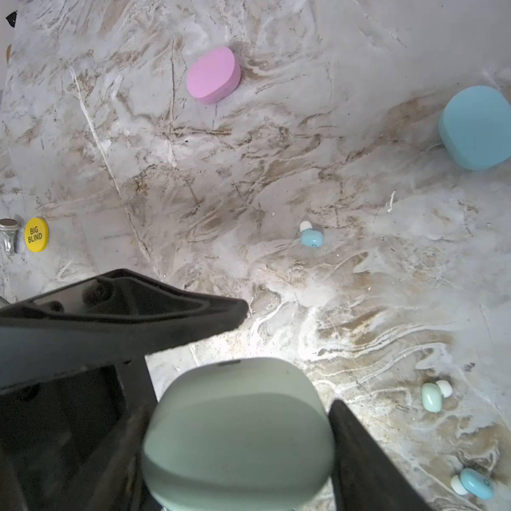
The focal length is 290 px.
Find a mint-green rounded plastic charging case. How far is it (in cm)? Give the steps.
Location: (235, 433)
Edges: (145, 434), (332, 434)
Apparent size = 332 - 145 = 187 px
Physical size: about 5.5 cm
Distance from the camera = focal length * physical size / apparent size = 290 * 5.5 / 187 = 8.5 cm
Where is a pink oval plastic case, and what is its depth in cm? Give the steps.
Location: (213, 75)
Edges: (189, 92), (237, 60)
Apparent size = sqrt((237 - 189)^2 + (92 - 60)^2) = 58 px
Physical size: about 6.0 cm
Distance from the camera = focal length * physical size / apparent size = 290 * 6.0 / 58 = 30.0 cm
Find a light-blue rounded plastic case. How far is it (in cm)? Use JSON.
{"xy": [480, 128], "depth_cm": 21.6}
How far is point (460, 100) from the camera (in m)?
0.22
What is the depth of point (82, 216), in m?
0.41
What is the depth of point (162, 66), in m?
0.35
